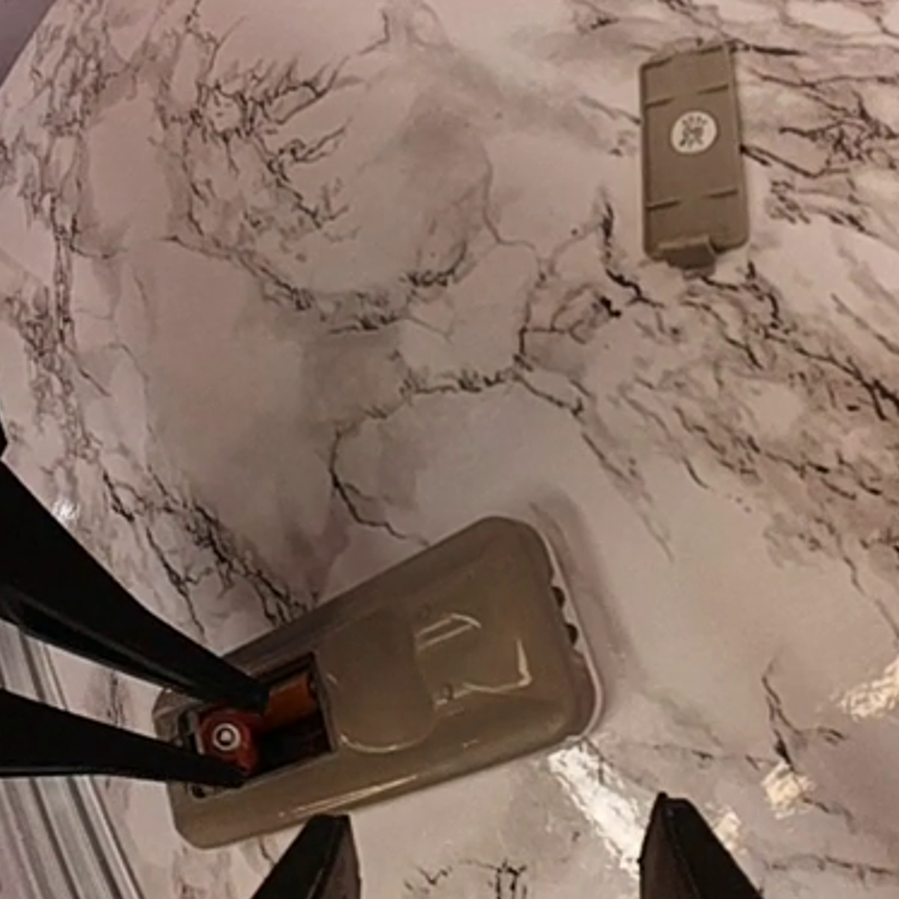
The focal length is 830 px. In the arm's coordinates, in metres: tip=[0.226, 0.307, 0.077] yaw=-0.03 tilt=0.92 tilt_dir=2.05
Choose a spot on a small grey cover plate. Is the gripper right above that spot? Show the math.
Small grey cover plate: pixel (693, 152)
Where the gripper would land: (685, 778)
Error right in the image ~ 0.014 m
Error up in the image ~ 0.133 m
Image right, in the arm's axes = (cos(yaw), sin(yaw)) = (cos(-0.03), sin(-0.03)) = (1.000, -0.030)
Image up, in the arm's axes = (-sin(yaw), cos(yaw)) = (0.030, 1.000)
Move = error right * image right + error up * image up = 0.014 * (1.000, -0.030) + 0.133 * (0.030, 1.000) = (0.018, 0.133) m
Target = tip + move = (0.226, 0.307) + (0.018, 0.133) = (0.244, 0.440) m
Distance to move = sqrt(0.018**2 + 0.133**2) = 0.134 m
Lined up (within 0.02 m)? 0.134 >= 0.02, so no
